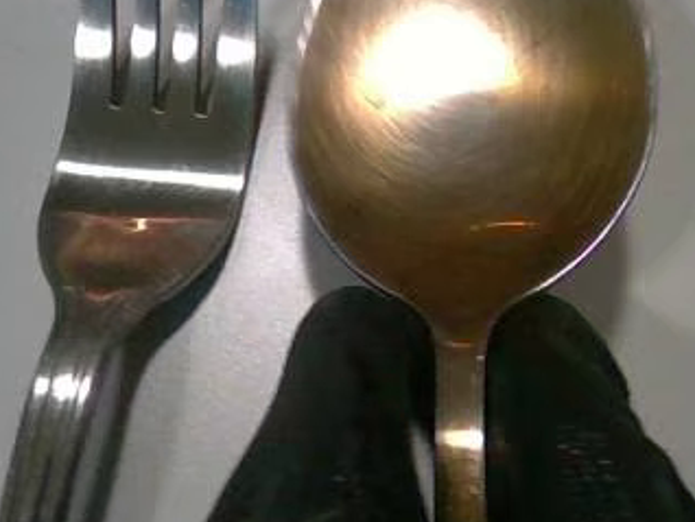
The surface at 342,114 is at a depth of 4.2 inches.
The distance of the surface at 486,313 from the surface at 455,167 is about 0.7 inches.
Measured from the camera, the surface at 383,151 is 4.2 inches away.
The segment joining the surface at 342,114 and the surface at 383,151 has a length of 0.3 inches.
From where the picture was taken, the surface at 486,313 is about 4.0 inches away.
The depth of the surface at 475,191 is 4.1 inches.
